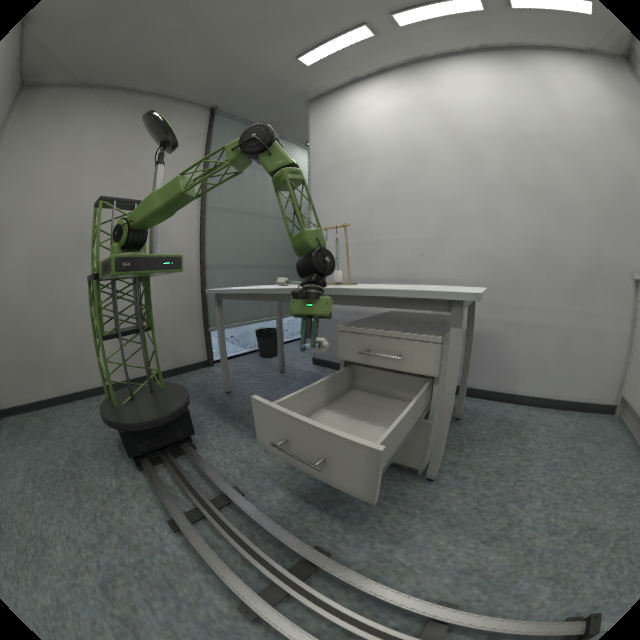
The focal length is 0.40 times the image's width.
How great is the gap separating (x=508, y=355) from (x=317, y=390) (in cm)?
128.0

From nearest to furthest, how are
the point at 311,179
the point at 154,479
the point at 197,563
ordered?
the point at 197,563
the point at 154,479
the point at 311,179

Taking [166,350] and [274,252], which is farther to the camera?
[274,252]

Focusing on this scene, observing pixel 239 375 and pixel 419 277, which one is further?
pixel 239 375

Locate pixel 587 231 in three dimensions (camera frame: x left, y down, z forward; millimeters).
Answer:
(-1594, -527, 850)

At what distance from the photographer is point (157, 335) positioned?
6.142 ft

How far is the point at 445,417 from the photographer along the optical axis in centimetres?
77.2

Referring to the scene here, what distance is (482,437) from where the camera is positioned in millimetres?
1039

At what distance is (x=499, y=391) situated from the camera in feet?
4.460

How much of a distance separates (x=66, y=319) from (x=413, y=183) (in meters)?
2.731

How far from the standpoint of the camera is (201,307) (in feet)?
7.204

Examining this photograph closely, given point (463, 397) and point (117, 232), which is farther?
point (463, 397)

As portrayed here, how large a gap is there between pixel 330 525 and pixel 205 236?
2316mm

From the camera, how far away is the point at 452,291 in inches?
26.50

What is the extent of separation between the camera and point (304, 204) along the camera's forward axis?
3.071 m

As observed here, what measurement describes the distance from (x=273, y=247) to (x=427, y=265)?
1.765 meters

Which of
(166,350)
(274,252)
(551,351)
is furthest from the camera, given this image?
(274,252)

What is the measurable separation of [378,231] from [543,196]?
1.215 m

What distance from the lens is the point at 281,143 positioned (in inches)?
27.98

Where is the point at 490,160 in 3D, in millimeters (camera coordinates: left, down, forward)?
(-1101, -1030, 1164)

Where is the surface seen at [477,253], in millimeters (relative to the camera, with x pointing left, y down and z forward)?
(-992, -419, 1362)

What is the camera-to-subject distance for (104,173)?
4.199ft

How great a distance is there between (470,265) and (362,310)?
0.880 metres
